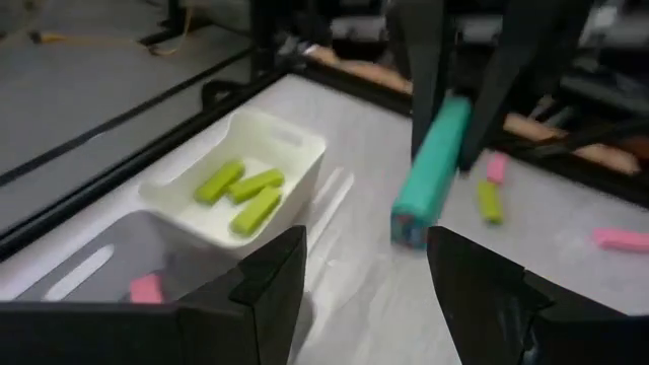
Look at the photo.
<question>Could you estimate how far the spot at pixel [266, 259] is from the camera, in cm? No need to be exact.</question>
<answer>8cm</answer>
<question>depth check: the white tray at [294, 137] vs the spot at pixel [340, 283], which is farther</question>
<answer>the white tray at [294, 137]</answer>
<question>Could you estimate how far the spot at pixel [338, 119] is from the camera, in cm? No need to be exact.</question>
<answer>61cm</answer>
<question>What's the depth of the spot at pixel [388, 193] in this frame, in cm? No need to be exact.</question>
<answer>49cm</answer>
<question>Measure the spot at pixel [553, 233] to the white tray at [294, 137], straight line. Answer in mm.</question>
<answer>398mm</answer>
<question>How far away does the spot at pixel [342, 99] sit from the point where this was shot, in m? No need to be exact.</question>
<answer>0.67m</answer>
